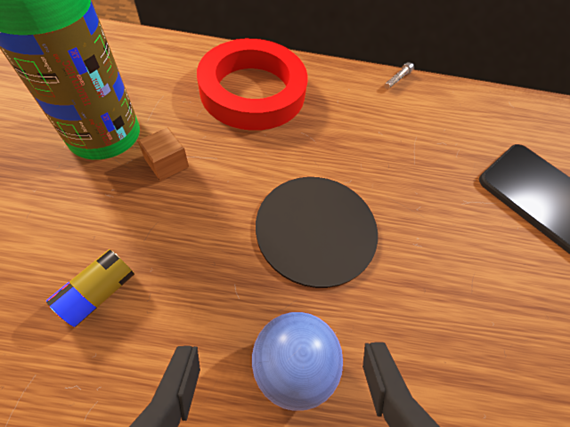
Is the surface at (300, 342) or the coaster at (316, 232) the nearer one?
the surface at (300, 342)
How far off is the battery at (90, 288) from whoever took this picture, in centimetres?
23.1 centimetres
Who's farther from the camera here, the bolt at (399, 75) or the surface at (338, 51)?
the surface at (338, 51)
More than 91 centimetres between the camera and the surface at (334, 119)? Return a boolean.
false
